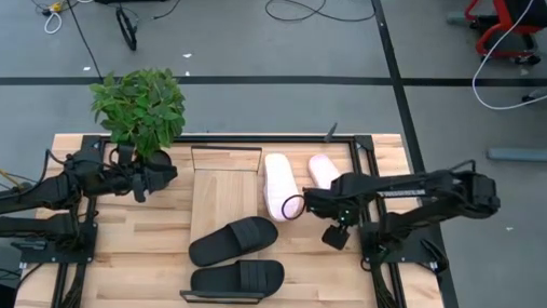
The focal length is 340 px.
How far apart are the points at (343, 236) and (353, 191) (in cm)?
19.1
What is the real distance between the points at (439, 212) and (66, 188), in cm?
82.5
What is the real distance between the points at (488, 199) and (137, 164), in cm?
75.2
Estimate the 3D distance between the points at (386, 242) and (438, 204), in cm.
18.6
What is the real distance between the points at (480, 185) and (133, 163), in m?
0.736
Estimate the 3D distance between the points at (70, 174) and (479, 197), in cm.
82.1
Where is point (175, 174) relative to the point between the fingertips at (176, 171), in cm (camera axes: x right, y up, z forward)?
0.1, -0.9, -2.2
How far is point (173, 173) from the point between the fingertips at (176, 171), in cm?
2.6
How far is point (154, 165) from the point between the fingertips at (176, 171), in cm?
5.5
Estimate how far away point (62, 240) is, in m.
0.905
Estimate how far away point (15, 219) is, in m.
0.829
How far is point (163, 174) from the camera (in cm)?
77.5
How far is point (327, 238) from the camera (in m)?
0.928
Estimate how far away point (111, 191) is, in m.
0.776
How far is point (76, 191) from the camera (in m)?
0.724
